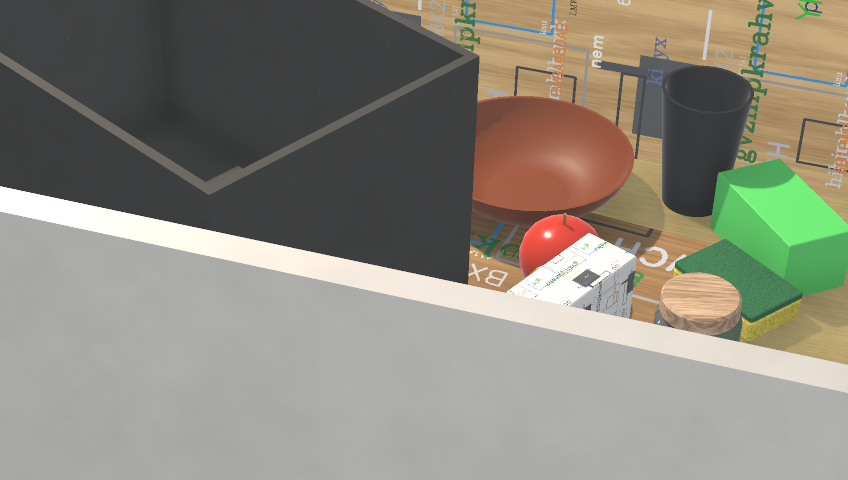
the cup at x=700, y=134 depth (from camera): 4.9 ft.
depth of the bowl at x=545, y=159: 5.3 ft.
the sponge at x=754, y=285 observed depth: 4.7 ft.
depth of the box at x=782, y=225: 4.8 ft.
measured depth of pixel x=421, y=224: 4.5 ft.
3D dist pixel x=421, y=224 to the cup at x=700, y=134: 0.9 ft.
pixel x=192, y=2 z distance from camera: 5.1 ft.
